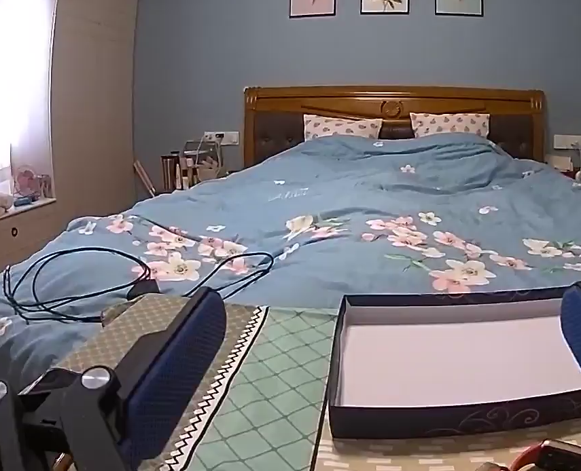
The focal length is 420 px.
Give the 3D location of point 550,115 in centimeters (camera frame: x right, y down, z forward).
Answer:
(153.1, -69.4, 207.0)

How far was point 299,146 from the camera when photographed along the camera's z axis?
2.184m

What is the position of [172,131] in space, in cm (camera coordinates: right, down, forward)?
(-83.9, -68.3, 277.5)

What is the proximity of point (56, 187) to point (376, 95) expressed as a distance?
1989mm

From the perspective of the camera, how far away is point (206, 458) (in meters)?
0.260

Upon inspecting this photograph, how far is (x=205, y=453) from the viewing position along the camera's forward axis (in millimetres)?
266

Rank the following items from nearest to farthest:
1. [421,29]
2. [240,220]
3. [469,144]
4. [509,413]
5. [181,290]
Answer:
1. [509,413]
2. [181,290]
3. [240,220]
4. [469,144]
5. [421,29]

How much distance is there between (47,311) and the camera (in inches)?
27.42

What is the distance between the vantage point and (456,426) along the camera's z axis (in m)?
0.259

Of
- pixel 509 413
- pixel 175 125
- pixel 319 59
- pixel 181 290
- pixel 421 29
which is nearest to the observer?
pixel 509 413

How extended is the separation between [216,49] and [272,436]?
2664 millimetres

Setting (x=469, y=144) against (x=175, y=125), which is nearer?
(x=469, y=144)

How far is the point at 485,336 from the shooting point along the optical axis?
38.5cm

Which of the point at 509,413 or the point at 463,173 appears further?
the point at 463,173

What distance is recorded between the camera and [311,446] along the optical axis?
27.3 cm

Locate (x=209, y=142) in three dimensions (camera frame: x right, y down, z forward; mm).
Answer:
(-550, -591, 2703)

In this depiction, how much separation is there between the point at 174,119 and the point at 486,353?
2.739m

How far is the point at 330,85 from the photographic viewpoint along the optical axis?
2.396 metres

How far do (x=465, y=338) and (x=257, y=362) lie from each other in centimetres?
20.4

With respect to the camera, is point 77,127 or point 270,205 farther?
point 77,127

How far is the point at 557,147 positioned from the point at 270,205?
6.288 ft

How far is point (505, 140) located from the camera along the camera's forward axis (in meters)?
2.062

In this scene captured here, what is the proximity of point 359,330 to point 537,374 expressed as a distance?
0.605 ft
